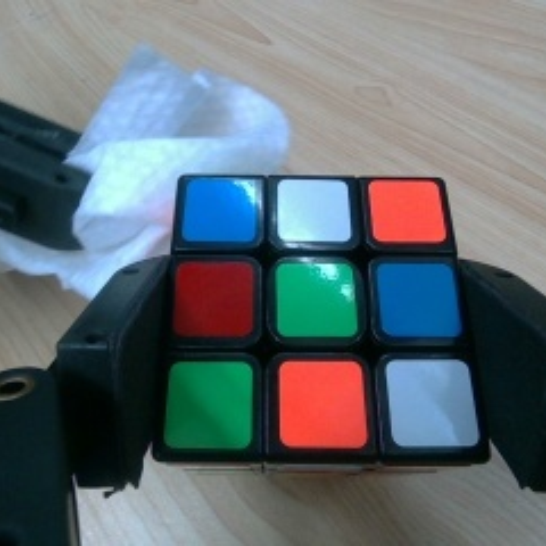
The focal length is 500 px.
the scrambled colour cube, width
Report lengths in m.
0.049 m

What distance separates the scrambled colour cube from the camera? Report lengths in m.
0.080 m

